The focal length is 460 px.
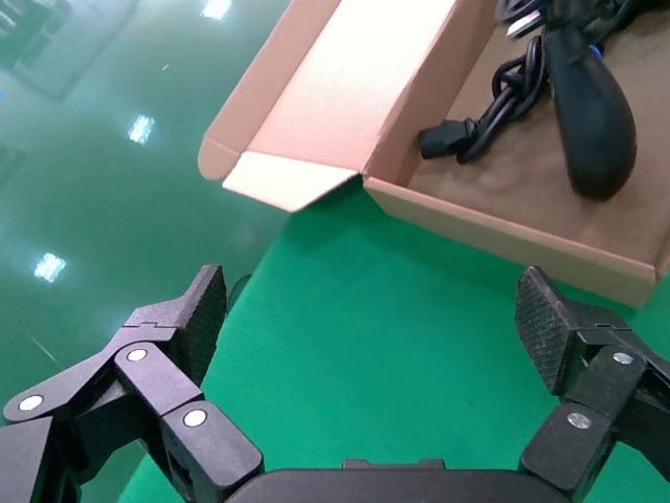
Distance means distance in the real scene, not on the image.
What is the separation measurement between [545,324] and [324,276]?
0.22 meters

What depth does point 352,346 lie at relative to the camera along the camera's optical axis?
313 mm

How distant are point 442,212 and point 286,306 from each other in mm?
140

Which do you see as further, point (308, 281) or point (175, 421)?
point (308, 281)

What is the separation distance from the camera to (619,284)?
23.5 centimetres

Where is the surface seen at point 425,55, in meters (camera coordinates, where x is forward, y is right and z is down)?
(0.317, 0.063, -0.137)

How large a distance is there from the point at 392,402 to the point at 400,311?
59mm

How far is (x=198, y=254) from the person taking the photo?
0.42 m

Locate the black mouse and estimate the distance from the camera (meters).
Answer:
[589,116], 0.246 meters

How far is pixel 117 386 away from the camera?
4.01 inches

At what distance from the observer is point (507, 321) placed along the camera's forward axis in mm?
277

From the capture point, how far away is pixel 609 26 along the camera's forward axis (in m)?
0.31

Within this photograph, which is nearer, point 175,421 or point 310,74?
point 175,421

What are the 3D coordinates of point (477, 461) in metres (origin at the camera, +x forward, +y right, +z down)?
(0.255, 0.081, 0.120)

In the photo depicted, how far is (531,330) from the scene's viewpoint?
0.14 m

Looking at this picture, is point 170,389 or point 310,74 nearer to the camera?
point 170,389

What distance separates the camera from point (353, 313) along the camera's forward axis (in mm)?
321
